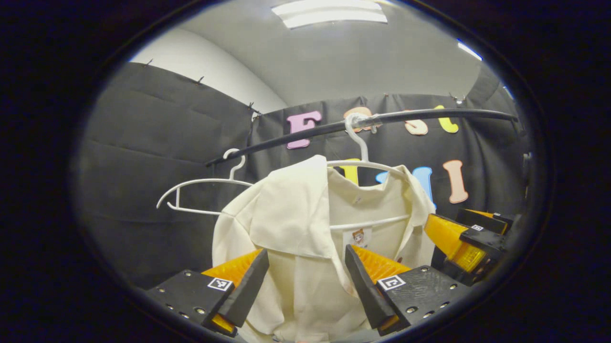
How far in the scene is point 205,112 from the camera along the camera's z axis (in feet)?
2.968

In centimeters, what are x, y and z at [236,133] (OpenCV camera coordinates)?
(-59.5, -39.6, 119.0)

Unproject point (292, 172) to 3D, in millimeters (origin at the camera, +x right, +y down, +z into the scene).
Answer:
(-15, -1, 191)

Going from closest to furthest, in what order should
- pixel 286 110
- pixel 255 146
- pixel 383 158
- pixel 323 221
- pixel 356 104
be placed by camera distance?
pixel 323 221
pixel 255 146
pixel 383 158
pixel 356 104
pixel 286 110

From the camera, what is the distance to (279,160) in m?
1.127

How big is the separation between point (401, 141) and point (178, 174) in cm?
132.7

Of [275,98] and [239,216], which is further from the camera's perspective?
[275,98]

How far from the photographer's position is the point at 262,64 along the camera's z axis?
1.875 metres

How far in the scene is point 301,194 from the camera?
0.564 feet

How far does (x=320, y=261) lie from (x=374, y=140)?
0.827 meters

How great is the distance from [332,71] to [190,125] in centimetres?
228.7

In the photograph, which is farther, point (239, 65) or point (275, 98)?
point (275, 98)

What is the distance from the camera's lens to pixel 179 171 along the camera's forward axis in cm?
69.8

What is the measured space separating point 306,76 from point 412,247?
2871 mm

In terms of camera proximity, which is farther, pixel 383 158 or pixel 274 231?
pixel 383 158

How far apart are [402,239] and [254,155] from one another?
3.881ft

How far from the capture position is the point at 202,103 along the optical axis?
877 mm

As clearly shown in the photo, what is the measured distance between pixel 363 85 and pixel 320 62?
881mm

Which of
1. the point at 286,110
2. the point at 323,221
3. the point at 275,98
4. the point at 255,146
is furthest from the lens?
the point at 275,98

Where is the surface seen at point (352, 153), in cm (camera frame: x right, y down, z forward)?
(30.4, -14.5, 92.8)

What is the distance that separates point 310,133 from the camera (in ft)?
0.973

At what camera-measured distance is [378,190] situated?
0.781ft

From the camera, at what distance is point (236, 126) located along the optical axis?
47.30 inches
